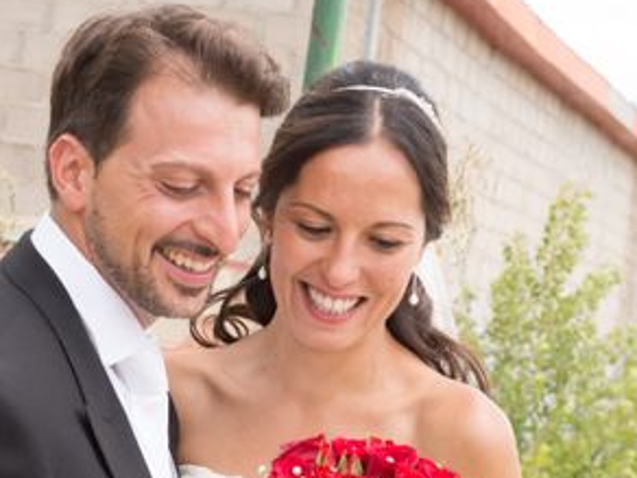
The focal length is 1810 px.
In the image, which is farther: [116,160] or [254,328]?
[254,328]

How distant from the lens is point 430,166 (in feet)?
11.4

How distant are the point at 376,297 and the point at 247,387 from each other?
419mm

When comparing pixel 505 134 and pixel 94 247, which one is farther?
pixel 505 134

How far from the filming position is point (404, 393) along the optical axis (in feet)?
11.7

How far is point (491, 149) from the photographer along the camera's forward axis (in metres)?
12.1

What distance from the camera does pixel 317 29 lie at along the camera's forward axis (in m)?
6.62

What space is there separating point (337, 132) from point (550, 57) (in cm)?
951

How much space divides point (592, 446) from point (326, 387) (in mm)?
5983

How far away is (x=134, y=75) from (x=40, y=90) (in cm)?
772

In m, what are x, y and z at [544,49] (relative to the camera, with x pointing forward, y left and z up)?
(12.53, -1.54, 1.30)

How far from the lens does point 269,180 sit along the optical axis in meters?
3.49

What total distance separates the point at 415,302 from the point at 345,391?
32cm

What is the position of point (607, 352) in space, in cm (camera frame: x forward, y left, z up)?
(914, -145, -57)

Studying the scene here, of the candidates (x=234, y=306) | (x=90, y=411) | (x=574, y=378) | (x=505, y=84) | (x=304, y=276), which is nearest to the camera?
(x=90, y=411)

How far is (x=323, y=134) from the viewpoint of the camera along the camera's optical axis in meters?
3.43

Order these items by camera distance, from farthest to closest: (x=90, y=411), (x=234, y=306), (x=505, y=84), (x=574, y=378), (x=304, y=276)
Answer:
(x=505, y=84), (x=574, y=378), (x=234, y=306), (x=304, y=276), (x=90, y=411)

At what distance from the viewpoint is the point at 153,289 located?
245cm

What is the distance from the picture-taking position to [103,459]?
7.33 ft

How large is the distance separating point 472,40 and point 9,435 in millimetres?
9518

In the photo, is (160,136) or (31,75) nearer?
(160,136)

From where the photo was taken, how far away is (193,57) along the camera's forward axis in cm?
245

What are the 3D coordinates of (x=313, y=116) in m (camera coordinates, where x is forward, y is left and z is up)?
(3.50, 0.01, 0.24)
